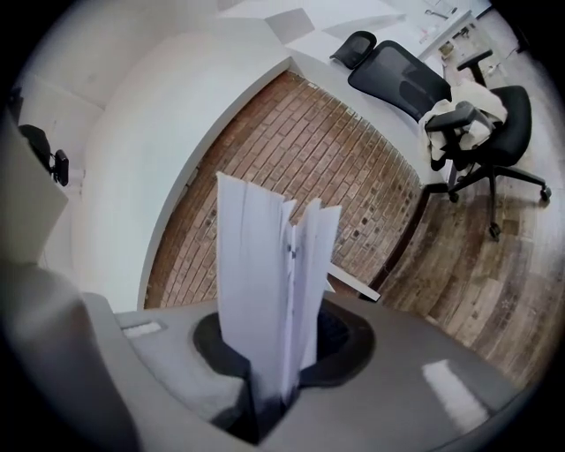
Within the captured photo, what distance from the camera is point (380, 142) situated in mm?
694

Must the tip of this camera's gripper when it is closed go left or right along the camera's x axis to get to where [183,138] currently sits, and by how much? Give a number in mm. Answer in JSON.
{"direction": "left", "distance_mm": 510}

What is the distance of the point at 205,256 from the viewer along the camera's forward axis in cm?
71.3

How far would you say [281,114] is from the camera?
650mm

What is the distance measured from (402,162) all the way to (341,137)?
1.617 feet

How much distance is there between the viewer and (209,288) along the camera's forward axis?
2.410 ft

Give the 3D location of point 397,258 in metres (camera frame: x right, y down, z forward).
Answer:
(0.770, 0.244, 0.753)

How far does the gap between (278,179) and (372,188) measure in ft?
1.876

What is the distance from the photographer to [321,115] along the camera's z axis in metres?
0.661

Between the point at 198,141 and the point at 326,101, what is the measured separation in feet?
2.568

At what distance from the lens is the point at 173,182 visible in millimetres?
531

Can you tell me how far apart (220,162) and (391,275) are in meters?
1.280

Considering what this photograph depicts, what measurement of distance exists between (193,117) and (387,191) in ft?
3.925

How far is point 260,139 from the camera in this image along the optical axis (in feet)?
2.171

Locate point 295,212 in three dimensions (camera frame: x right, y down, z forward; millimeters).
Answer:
(49, -57, 715)

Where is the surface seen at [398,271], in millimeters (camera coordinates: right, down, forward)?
(744, 322, 706)

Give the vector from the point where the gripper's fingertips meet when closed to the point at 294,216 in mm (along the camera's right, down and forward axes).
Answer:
(52, -87, 610)

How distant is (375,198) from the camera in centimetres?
73.0

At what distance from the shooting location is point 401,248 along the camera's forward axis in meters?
0.749

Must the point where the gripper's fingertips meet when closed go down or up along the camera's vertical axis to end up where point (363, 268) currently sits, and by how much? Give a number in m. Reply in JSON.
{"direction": "down", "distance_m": 0.243}

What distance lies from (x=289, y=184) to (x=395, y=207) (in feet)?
2.347

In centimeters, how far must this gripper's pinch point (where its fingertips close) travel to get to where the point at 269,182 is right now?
64.9
